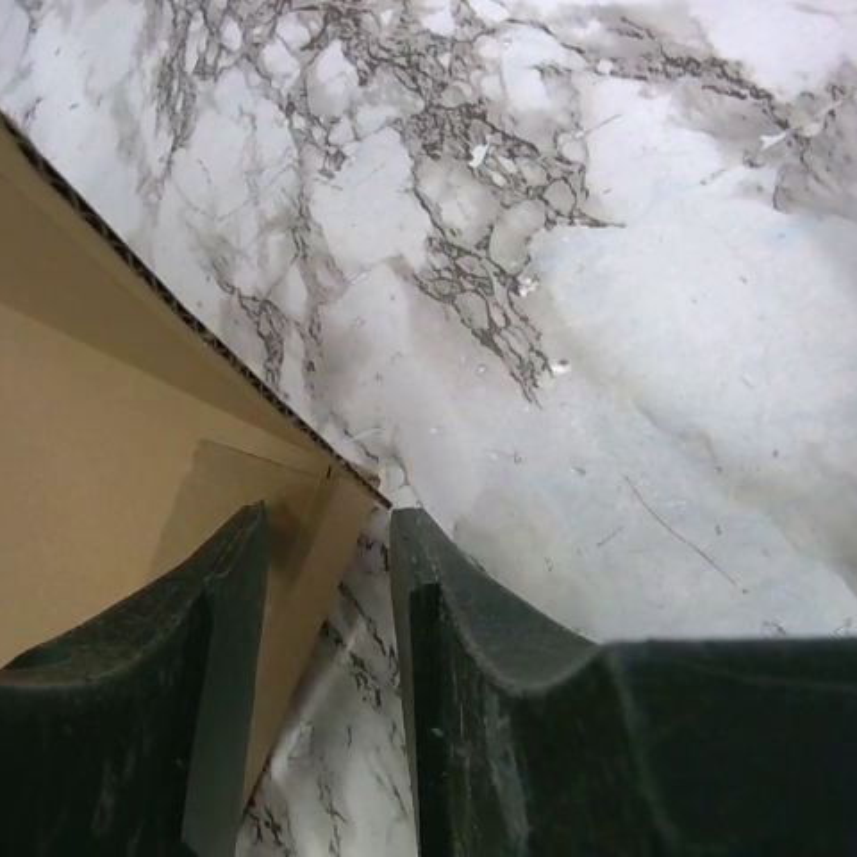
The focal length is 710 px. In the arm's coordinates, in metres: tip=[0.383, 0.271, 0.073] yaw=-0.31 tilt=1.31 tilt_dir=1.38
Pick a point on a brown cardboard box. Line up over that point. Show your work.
Brown cardboard box: at (22, 432)
Going straight down, the gripper lands at: (422, 569)
Error right in the image ≈ -0.127 m
Error up in the image ≈ 0.052 m
Image right, in the arm's axes = (cos(yaw), sin(yaw)) = (cos(-0.31), sin(-0.31)) = (0.952, -0.305)
Image up, in the arm's axes = (-sin(yaw), cos(yaw)) = (0.305, 0.952)
Move = error right · image right + error up · image up = -0.127 · (0.952, -0.305) + 0.052 · (0.305, 0.952) = (-0.105, 0.088) m
Goal = tip + move = (0.383, 0.271) + (-0.105, 0.088) = (0.278, 0.359) m
Length of the move = √((-0.105)² + 0.088²) = 0.137 m
Already lined up (within 0.02 m)? 0.137 ≥ 0.02, so no
